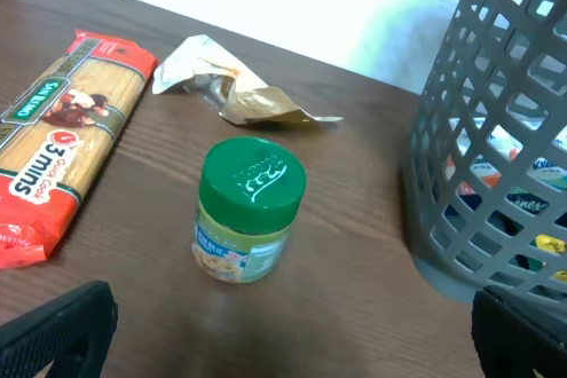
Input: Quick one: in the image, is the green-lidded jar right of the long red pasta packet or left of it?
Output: right
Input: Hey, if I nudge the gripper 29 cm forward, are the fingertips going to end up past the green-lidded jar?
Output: yes
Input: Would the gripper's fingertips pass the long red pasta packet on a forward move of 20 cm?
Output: yes
